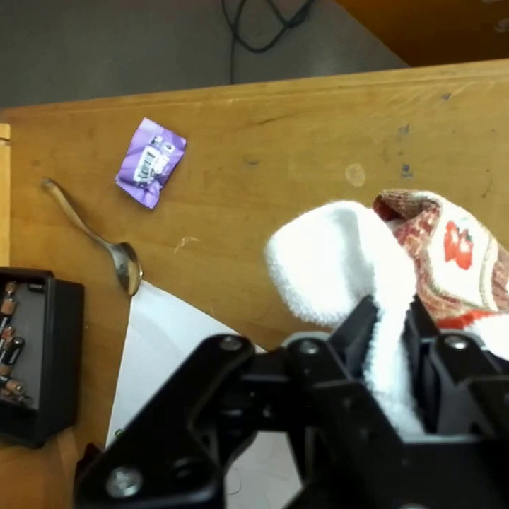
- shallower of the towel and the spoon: the towel
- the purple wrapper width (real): 4.2 cm
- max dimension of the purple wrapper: 7.0 cm
